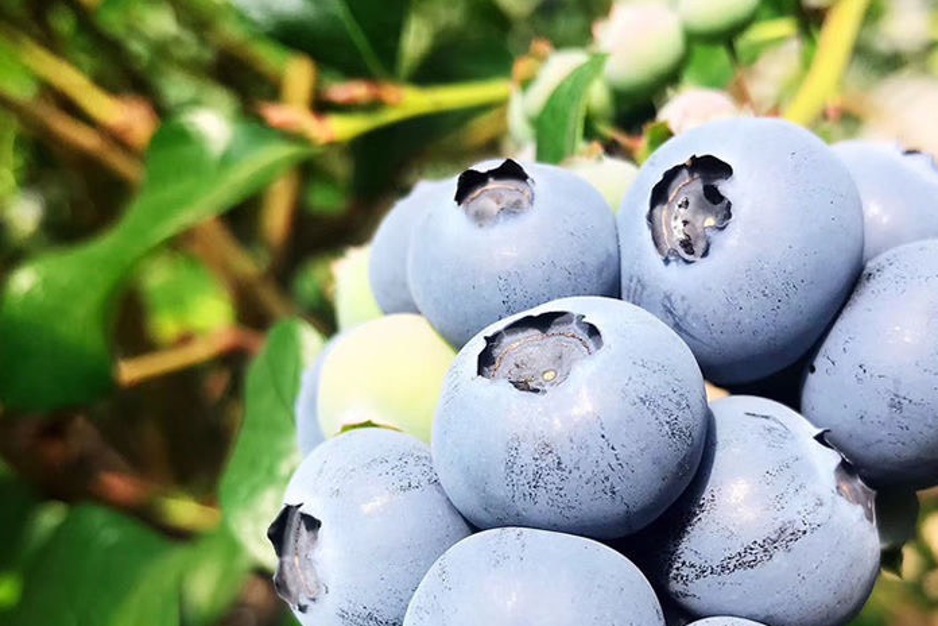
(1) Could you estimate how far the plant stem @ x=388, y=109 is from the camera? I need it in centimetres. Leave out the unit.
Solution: 12.8
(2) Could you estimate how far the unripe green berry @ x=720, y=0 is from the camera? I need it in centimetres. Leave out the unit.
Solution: 11.6
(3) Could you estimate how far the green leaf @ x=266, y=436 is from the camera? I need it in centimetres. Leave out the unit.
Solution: 11.6
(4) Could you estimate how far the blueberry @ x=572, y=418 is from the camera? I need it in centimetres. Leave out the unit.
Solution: 8.0
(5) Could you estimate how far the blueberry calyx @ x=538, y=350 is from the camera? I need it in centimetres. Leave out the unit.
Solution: 8.3
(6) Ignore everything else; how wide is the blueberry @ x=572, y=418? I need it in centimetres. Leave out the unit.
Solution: 1.5
